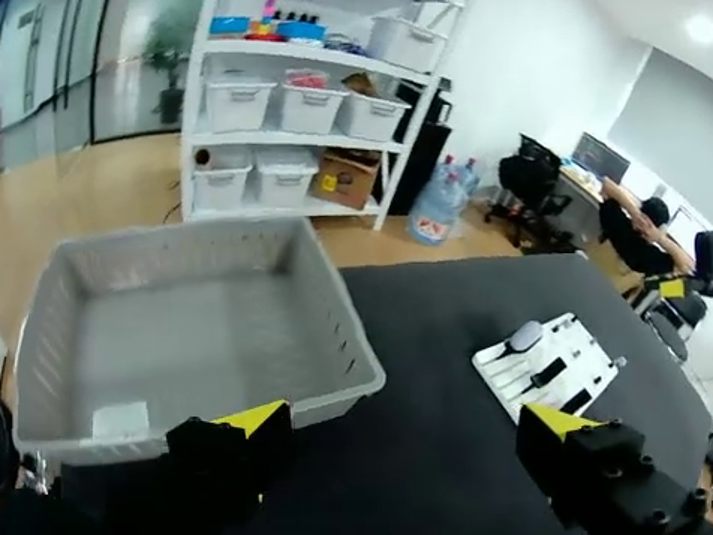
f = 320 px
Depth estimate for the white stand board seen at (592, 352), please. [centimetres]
Its depth is about 43.3 cm.
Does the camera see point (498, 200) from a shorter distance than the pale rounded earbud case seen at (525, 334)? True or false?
false
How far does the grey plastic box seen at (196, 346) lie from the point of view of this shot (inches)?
12.0 in or so.
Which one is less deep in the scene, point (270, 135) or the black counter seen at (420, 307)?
The black counter seen at (420, 307) is nearer.
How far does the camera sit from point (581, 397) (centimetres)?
I'd estimate 30.6 cm.
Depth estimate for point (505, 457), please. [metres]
0.270 m or so.
